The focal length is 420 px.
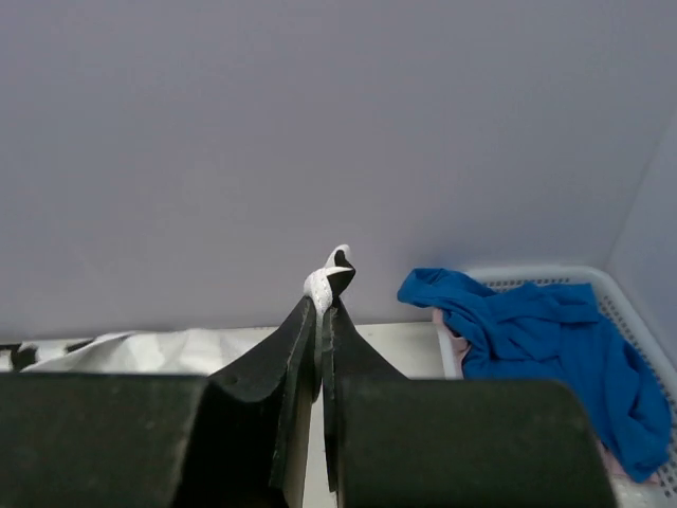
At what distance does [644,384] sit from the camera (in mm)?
485

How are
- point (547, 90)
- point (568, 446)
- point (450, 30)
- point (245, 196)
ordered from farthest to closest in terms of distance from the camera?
point (245, 196) > point (547, 90) > point (450, 30) > point (568, 446)

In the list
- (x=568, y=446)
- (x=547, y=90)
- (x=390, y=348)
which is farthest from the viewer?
(x=390, y=348)

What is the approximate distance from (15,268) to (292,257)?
460mm

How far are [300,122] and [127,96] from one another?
8.06 inches

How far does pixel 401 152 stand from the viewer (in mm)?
520

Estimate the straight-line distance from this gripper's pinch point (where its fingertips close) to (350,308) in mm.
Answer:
570

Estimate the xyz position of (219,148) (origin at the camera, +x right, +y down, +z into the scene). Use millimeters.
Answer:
(-151, -141, 522)

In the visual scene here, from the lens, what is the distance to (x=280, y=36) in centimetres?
43.5

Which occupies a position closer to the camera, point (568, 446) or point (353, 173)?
point (568, 446)

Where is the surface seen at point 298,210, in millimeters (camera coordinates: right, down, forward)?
(-56, -70, 582)

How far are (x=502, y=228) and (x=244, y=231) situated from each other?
14.73 inches

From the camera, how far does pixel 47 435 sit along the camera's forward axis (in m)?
0.030

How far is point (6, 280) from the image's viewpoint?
69.1cm

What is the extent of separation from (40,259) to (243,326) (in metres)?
0.342

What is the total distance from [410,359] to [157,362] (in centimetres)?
43.4

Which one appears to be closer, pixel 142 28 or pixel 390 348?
pixel 142 28

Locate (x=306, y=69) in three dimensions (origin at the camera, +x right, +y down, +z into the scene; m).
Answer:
(-0.036, -0.211, 0.456)

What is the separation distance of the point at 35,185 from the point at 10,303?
0.967 ft

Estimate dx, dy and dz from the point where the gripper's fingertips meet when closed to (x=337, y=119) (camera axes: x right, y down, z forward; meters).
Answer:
(0.005, -0.185, 0.343)

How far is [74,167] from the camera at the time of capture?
544mm

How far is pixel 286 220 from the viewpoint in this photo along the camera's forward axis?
0.594 m

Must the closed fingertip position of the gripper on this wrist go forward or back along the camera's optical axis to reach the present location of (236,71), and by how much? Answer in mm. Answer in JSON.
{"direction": "forward", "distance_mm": 310}

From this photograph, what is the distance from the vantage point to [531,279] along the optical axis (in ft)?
2.083

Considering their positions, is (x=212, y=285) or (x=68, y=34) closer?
(x=68, y=34)

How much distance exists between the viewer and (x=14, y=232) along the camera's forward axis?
619 millimetres

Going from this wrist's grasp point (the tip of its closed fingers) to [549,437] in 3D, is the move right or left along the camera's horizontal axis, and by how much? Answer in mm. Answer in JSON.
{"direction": "right", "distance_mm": 22}
